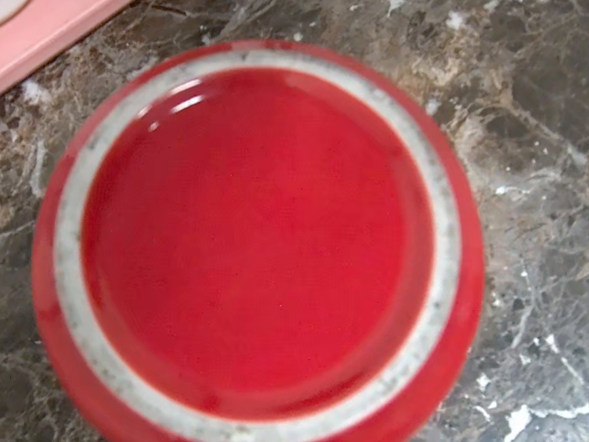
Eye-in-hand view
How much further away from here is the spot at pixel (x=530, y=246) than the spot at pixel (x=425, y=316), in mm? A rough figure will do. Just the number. 101
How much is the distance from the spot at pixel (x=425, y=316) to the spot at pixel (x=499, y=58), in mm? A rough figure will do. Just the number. 166
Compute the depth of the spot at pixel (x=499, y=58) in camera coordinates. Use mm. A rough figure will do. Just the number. 206
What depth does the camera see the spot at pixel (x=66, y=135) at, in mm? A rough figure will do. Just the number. 181
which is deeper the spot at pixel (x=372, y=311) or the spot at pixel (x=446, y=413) spot at pixel (x=446, y=413)
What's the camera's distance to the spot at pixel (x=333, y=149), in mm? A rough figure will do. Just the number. 85
